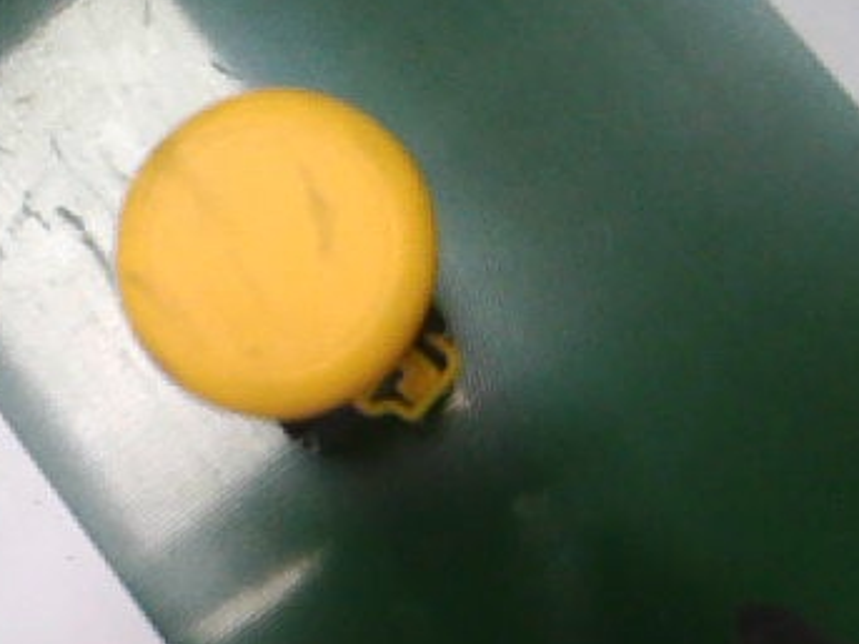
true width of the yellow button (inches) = 1.4
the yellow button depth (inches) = 5.3
